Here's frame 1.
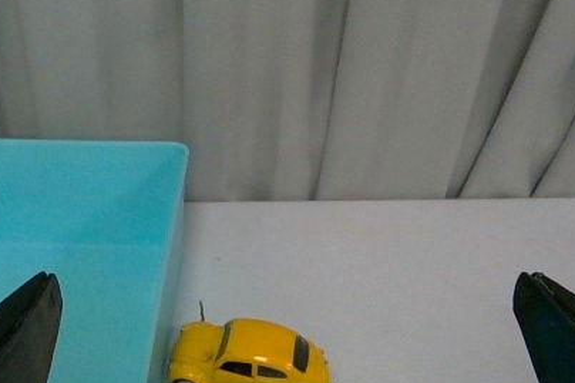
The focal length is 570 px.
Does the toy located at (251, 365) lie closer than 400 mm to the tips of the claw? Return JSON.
{"estimate": true}
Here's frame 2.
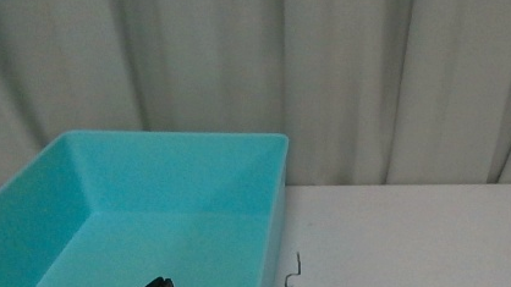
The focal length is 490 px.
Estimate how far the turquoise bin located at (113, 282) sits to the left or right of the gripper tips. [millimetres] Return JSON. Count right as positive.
{"right_mm": -203}
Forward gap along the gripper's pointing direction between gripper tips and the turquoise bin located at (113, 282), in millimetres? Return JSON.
{"estimate_mm": 270}
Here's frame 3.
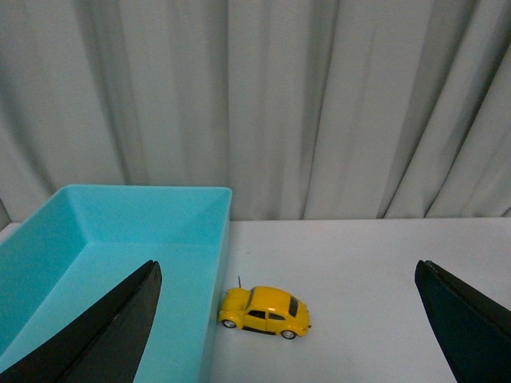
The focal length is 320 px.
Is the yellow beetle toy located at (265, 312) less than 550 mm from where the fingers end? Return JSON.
{"estimate": true}
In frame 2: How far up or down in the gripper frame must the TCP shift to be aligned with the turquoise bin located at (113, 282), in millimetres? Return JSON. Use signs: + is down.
{"down_mm": 243}
